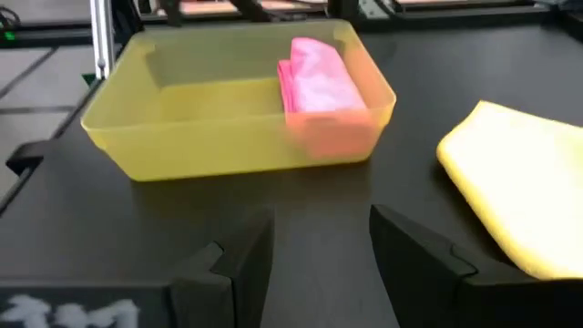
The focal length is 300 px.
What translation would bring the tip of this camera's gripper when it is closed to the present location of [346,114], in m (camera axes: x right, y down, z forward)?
(0.033, -0.060, 0.129)

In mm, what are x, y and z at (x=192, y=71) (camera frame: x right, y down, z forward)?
(-130, -123, 385)

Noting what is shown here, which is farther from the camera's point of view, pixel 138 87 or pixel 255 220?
pixel 138 87

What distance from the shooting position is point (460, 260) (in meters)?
0.064

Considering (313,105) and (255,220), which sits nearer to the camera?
(255,220)

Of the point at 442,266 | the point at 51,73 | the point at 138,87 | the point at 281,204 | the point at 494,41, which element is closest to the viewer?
the point at 442,266

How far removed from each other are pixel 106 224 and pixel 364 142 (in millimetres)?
232

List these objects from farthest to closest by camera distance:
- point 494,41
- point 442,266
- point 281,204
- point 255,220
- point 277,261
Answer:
point 494,41
point 281,204
point 277,261
point 255,220
point 442,266

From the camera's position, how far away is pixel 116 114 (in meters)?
0.277

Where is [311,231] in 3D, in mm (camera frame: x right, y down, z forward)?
(15, 53, 236)

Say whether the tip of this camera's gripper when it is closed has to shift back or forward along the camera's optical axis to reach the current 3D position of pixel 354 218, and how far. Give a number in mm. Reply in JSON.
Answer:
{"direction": "forward", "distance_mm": 134}

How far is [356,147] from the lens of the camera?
10.64 inches

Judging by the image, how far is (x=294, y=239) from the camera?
23.1cm

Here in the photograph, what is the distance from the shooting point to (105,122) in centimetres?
25.7

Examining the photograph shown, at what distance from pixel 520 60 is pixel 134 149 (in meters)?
0.502

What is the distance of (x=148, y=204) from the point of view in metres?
0.258

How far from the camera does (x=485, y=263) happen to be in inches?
2.49

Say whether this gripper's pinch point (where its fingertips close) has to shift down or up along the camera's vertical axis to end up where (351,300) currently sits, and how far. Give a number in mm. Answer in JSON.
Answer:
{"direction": "down", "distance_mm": 72}

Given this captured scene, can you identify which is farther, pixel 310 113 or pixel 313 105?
pixel 313 105

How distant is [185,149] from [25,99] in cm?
232.9

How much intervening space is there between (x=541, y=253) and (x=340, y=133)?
16.5 centimetres

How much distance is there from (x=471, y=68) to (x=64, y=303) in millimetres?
481

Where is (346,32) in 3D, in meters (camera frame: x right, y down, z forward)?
(0.065, -0.161, 0.357)

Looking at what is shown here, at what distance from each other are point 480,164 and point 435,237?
22.3cm

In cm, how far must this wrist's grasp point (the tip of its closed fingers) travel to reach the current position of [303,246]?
12.5

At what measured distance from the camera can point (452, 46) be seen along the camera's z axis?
1.477ft

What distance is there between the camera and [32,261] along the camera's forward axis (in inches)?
8.79
